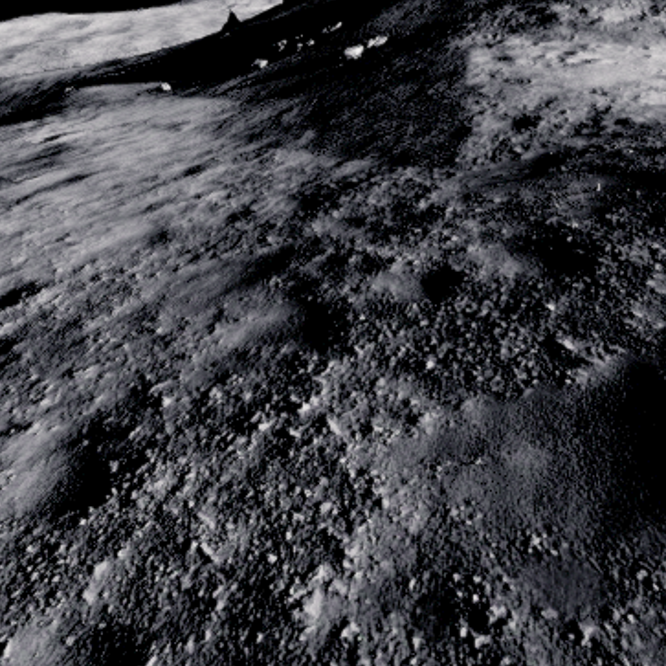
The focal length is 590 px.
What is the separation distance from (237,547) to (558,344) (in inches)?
97.1

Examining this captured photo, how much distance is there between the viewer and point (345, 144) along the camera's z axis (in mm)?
11641

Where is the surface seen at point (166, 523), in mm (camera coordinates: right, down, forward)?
(-874, 996, 2918)

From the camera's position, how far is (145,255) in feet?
24.2

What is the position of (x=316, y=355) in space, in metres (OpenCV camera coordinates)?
(-0.14, 0.17, 4.34)

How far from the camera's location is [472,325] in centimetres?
439

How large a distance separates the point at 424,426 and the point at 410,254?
2874 mm

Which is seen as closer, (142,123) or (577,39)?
(577,39)

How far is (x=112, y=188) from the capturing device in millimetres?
11133

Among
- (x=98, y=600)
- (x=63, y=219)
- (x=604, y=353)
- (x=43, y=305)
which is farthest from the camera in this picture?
(x=63, y=219)

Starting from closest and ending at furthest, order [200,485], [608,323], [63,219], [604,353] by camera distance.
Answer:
[200,485] < [604,353] < [608,323] < [63,219]

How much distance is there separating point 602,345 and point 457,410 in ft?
3.56

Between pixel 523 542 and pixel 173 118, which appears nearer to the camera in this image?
pixel 523 542

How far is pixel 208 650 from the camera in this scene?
2.23 m

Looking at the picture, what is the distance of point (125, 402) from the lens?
13.5 ft

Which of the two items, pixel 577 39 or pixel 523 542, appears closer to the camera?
pixel 523 542

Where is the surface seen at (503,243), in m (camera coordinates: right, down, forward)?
(1.57, -0.82, 5.77)

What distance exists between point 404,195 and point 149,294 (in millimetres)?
3638

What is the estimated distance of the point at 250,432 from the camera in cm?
357

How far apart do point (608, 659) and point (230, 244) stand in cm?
606

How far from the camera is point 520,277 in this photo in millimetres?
4995

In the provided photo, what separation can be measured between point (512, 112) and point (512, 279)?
684cm

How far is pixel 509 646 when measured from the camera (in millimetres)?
2105
